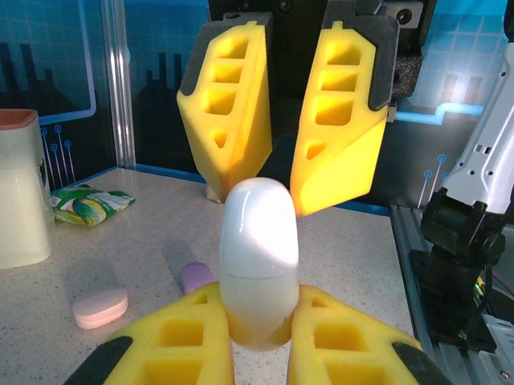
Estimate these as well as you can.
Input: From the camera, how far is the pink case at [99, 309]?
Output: about 34.9 cm
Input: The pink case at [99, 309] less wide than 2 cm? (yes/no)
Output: no
